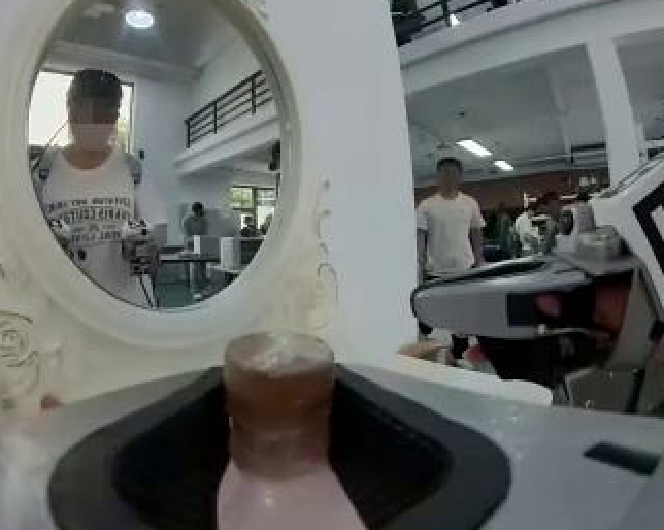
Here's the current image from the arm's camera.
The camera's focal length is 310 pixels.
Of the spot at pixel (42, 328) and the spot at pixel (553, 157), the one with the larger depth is the spot at pixel (553, 157).
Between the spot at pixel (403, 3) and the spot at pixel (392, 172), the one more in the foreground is the spot at pixel (392, 172).
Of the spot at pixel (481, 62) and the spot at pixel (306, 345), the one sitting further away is the spot at pixel (481, 62).
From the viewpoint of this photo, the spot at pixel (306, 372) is 9.0 centimetres away.
